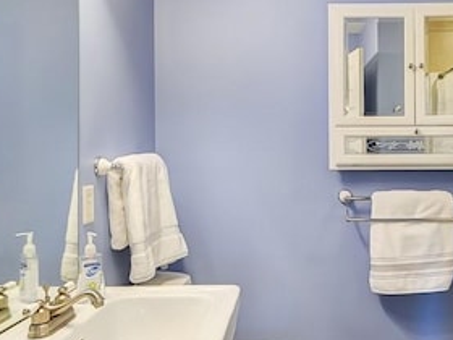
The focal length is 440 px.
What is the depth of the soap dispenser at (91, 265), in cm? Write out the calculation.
Edges: (95, 232), (89, 289)
True span ≈ 16.8 cm
Apparent span = √((95 - 89)² + (289 - 232)²) = 57 px
Distance from the camera = focal length × true span / apparent span = 440 × 16.8 / 57 = 129.7 cm
